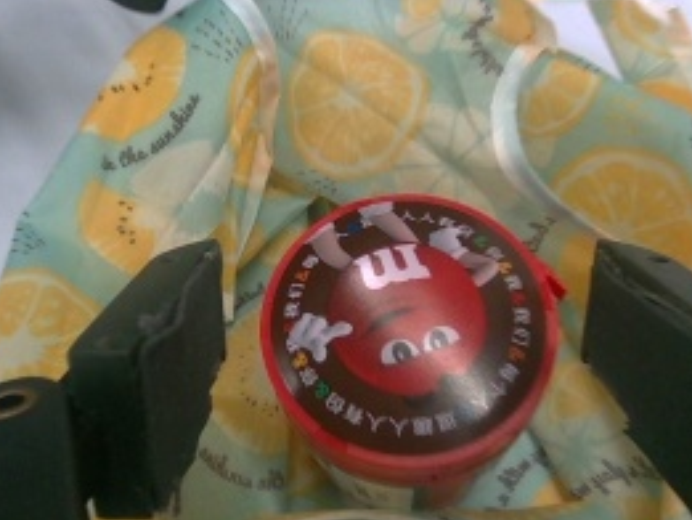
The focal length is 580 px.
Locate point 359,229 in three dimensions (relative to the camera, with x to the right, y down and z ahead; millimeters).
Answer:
(3, -7, 135)

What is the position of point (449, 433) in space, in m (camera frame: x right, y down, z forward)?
(0.020, 0.033, 0.111)

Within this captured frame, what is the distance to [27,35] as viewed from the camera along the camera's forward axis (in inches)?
11.73

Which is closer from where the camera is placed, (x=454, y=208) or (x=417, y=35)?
(x=454, y=208)

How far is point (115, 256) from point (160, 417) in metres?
0.10

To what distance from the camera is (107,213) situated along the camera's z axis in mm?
159

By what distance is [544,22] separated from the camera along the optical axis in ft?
0.58

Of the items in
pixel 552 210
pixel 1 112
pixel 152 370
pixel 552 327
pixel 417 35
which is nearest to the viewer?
pixel 152 370

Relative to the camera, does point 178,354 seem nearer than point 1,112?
Yes

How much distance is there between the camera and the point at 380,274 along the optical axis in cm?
12.7

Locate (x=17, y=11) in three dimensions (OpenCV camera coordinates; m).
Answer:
(-0.177, -0.134, 0.308)

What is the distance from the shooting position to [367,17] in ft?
0.63

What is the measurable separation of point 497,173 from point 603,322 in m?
0.08

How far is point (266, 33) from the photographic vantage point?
17.9 centimetres

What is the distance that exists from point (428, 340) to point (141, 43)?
5.13 inches

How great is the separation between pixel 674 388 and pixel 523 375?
40 mm

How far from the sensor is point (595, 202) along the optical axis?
16.4 cm

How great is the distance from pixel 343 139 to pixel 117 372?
136mm

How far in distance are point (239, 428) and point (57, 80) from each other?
204 mm

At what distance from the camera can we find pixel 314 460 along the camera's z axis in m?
0.17

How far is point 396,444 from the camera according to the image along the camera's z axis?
11.1 centimetres

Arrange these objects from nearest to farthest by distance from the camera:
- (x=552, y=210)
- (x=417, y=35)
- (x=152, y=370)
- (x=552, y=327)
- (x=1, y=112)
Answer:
(x=152, y=370)
(x=552, y=327)
(x=552, y=210)
(x=417, y=35)
(x=1, y=112)

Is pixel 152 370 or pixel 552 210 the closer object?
pixel 152 370
